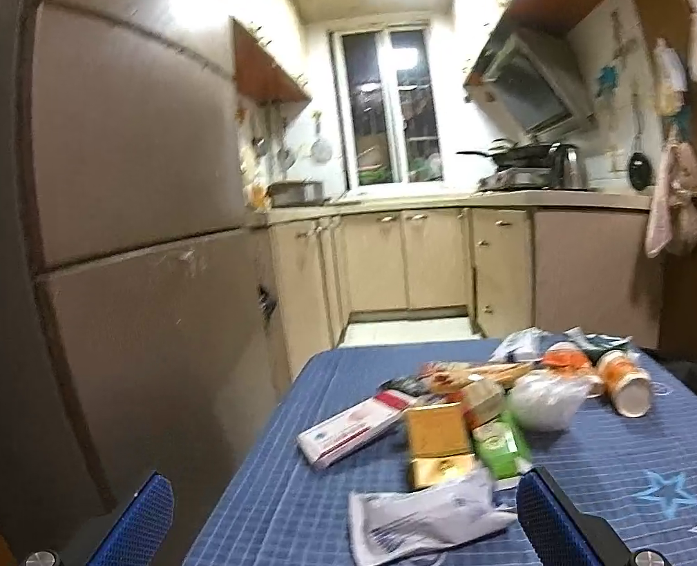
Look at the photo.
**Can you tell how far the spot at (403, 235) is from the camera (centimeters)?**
274.8 cm

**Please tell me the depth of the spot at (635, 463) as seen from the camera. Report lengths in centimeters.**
32.0 cm

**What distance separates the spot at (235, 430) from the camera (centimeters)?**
76.9 cm

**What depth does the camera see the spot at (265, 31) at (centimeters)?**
181.5 cm

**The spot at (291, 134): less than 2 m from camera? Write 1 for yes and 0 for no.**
0

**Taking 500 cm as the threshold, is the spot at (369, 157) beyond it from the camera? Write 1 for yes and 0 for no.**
0

